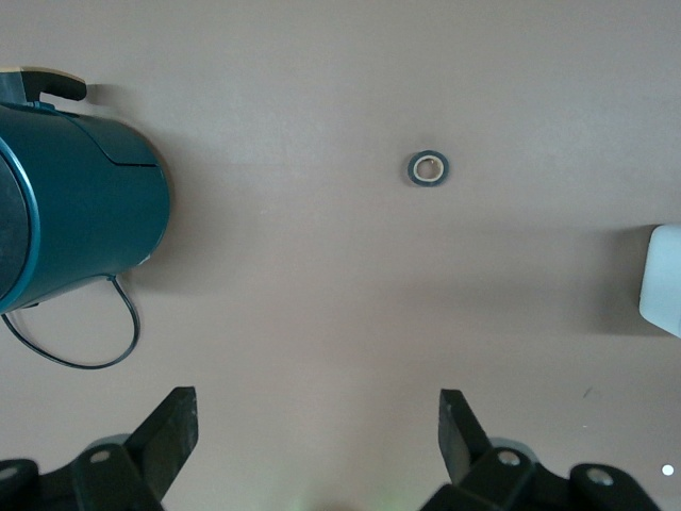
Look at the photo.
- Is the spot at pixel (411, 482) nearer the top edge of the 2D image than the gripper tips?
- No.
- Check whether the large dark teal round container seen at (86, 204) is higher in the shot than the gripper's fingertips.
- Yes.
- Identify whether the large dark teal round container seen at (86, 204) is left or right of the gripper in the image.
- Left.
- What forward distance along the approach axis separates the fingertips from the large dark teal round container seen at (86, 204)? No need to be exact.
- 26 cm.
